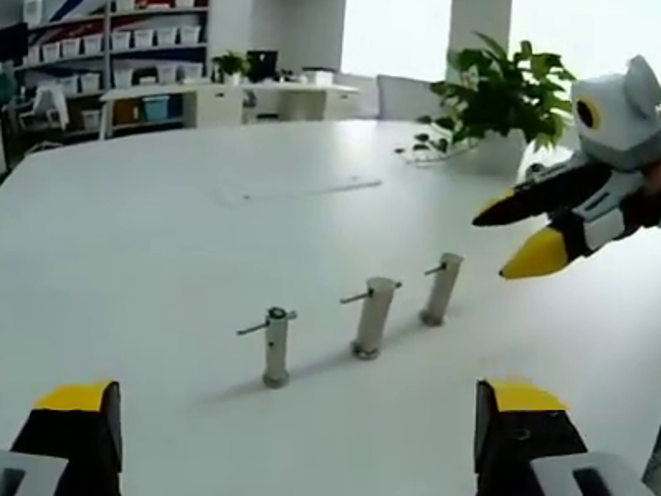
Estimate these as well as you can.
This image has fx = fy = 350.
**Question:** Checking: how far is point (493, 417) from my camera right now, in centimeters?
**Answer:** The camera is 8.6 centimeters from point (493, 417).

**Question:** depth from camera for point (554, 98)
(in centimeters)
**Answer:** About 65.4 centimeters.

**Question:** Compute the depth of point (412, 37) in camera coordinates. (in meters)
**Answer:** 3.090 meters, roughly.

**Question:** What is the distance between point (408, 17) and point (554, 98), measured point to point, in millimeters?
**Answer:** approx 3160 millimeters

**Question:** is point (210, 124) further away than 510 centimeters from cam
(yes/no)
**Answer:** no

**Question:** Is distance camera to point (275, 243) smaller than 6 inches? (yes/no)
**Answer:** no

